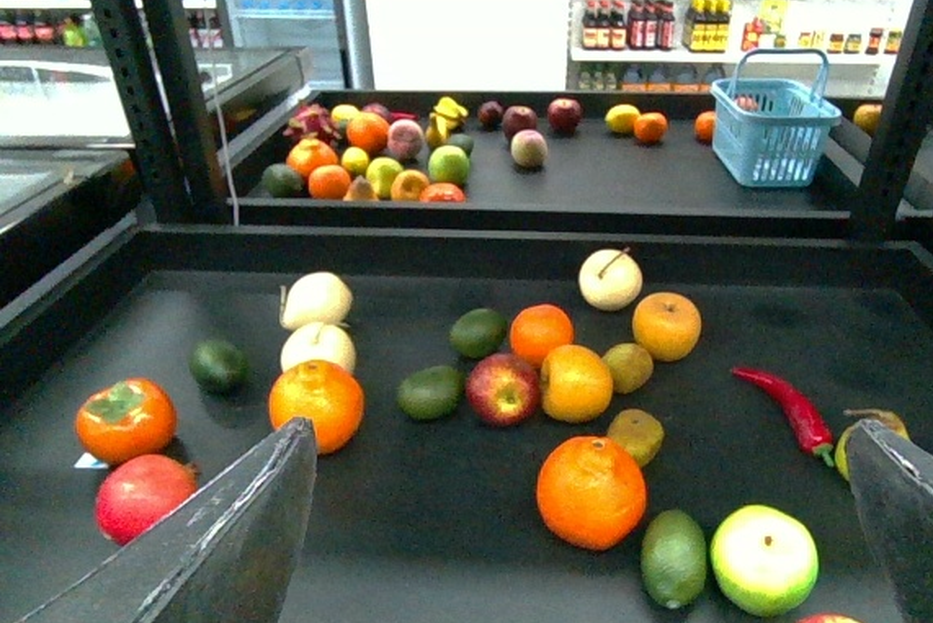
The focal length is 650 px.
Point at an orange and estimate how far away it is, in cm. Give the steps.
Location: (589, 491)
Endpoints: (550, 452), (630, 532)
Span in the image = √((630 − 550)² + (532 − 452)²) = 113 px
Real span ≈ 9.8 cm
Distance = focal length × real span / span in the image = 650 × 9.8 / 113 = 56.4 cm
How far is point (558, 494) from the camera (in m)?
0.572
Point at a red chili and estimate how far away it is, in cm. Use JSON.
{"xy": [788, 406], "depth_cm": 73.2}
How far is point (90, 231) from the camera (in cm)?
98.8
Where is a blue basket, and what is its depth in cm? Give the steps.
Location: (776, 131)
Endpoints: (716, 118), (840, 118)
Span in the image = 840 − 716 = 124 px
Real span ≈ 26.6 cm
Distance = focal length × real span / span in the image = 650 × 26.6 / 124 = 139.4 cm
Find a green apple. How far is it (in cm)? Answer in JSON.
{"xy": [763, 560], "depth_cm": 52.6}
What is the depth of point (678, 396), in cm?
77.1
